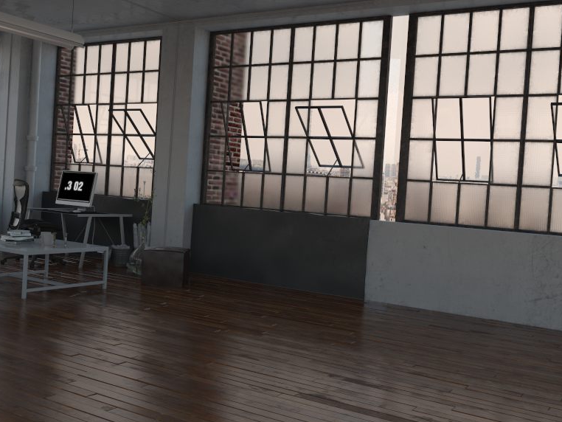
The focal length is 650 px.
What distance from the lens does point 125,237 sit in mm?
9238

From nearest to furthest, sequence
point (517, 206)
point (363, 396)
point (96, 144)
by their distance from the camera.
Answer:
point (363, 396), point (517, 206), point (96, 144)

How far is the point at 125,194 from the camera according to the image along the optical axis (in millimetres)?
9472

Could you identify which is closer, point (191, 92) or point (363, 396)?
point (363, 396)

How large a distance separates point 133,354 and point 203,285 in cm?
317

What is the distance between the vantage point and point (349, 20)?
24.5 feet

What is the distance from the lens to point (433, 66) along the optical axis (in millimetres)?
6969

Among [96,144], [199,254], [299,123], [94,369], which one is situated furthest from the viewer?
[96,144]

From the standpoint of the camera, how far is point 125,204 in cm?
925

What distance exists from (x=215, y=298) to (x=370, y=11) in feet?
11.5

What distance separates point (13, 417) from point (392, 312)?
416cm

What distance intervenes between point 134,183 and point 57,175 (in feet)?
5.52

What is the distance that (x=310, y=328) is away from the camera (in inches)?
219

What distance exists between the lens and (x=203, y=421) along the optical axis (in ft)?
10.6

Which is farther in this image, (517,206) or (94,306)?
(517,206)

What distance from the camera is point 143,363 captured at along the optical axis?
4.20 meters

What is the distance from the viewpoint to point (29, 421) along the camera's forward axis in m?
3.11

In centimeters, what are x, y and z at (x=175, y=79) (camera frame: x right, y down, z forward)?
(-137, -171, 854)

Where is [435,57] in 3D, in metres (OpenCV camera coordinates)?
(1.66, -1.64, 6.96)

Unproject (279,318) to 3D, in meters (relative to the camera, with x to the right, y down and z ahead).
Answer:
(-0.01, 0.97, 5.91)

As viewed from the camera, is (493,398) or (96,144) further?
(96,144)

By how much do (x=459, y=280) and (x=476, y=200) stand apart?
85 cm

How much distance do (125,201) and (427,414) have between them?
21.6 feet
